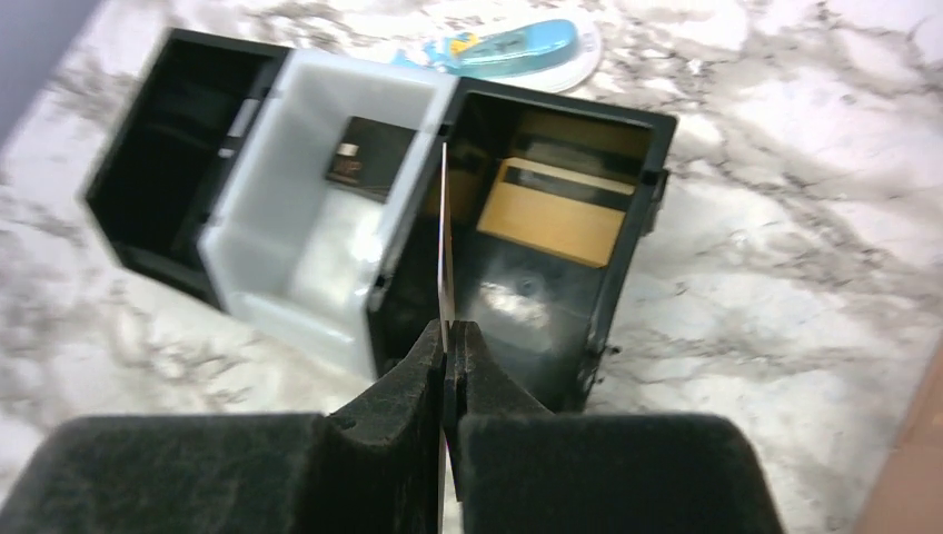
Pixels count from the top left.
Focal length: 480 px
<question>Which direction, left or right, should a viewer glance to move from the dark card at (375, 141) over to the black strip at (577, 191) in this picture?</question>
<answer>right</answer>
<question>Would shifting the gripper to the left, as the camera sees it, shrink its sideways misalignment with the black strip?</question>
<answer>no</answer>
